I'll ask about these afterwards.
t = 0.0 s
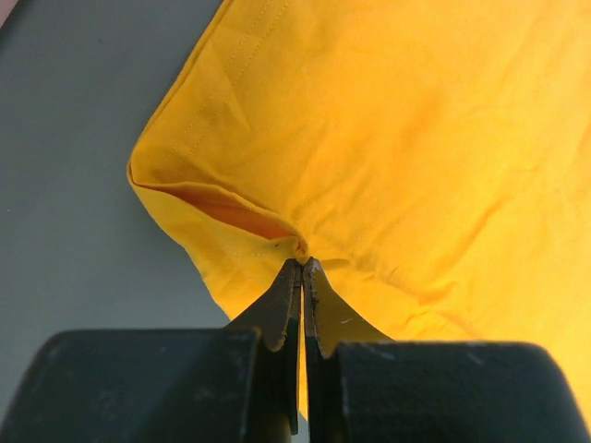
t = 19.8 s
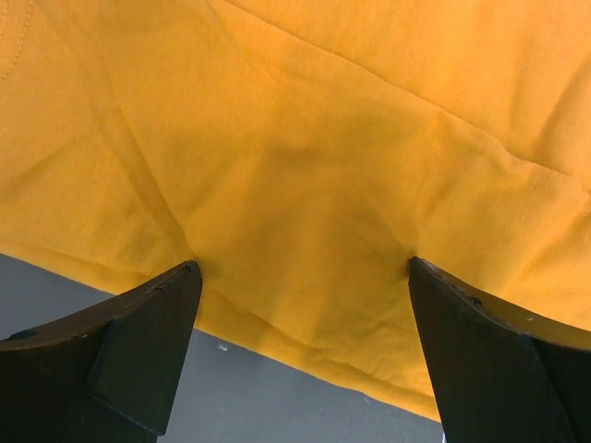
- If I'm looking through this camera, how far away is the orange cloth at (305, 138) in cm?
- approx. 14.7 cm
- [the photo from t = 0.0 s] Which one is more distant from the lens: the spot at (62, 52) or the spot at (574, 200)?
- the spot at (574, 200)
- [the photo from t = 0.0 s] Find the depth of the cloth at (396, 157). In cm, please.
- approx. 19.6 cm
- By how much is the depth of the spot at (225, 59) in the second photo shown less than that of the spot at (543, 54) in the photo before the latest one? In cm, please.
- 6.8 cm
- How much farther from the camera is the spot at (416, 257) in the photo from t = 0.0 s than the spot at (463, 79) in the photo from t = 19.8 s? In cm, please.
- 6.6 cm
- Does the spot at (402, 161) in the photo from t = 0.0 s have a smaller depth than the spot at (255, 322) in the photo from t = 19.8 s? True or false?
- false
